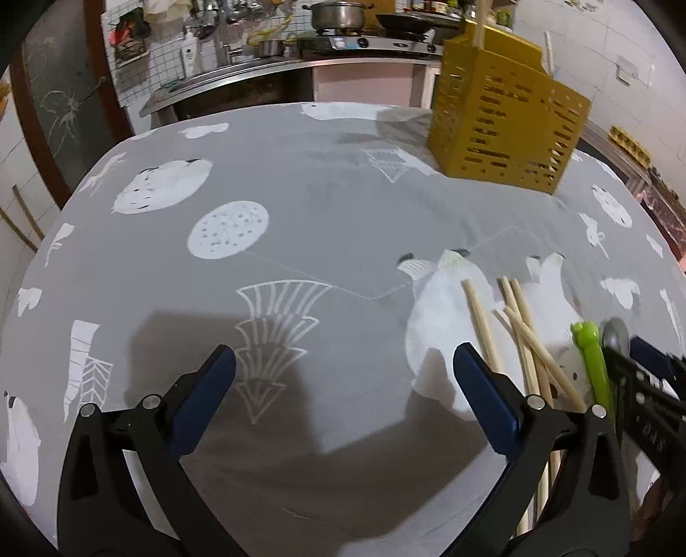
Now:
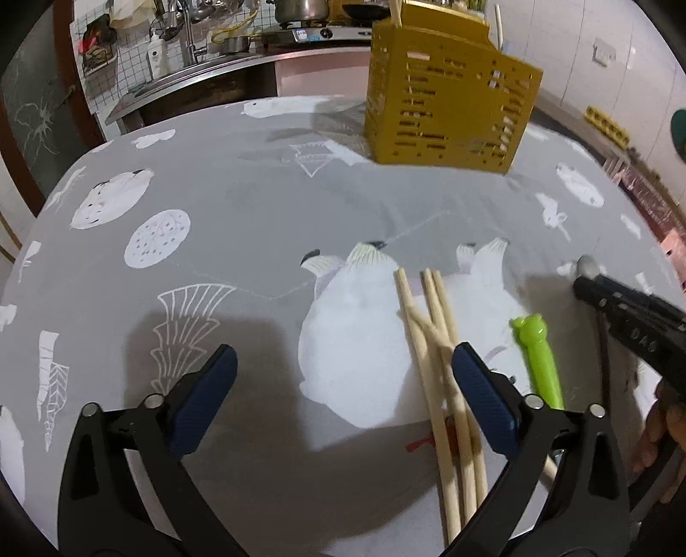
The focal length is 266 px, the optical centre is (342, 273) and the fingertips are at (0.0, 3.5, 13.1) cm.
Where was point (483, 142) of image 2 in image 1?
[536, 163]
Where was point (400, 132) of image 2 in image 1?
[470, 148]
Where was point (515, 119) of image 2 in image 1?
[564, 143]
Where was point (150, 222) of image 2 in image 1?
[218, 211]
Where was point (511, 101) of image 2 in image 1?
[564, 127]
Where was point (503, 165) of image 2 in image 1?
[551, 185]
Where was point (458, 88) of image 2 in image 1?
[524, 111]
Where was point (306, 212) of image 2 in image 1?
[392, 216]
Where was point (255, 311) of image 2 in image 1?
[356, 310]
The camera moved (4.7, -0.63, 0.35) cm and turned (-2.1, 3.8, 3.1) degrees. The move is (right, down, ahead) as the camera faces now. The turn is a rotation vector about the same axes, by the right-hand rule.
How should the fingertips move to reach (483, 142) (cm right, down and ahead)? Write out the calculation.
In image 1: (536, 163)
Lens distortion: too large to triangulate
Depth by eye: about 20.7 cm
Right of the camera: about 13.6 cm
Down from the camera: about -12.6 cm
From the fingertips = (right, down, depth) - fingertips = (13.6, -12.6, 20.7) - (0.0, 3.5, 13.1) = (13.6, -16.1, 7.6) cm
Would closing now pinch that exact spot? no
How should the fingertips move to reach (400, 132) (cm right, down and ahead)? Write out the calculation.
In image 1: (470, 148)
Lens distortion: too large to triangulate
Depth by eye: about 20.0 cm
Right of the camera: about 4.9 cm
Down from the camera: about -12.0 cm
From the fingertips = (right, down, depth) - fingertips = (4.9, -12.0, 20.0) - (0.0, 3.5, 13.1) = (4.9, -15.5, 6.9) cm
Would closing now pinch that exact spot? no
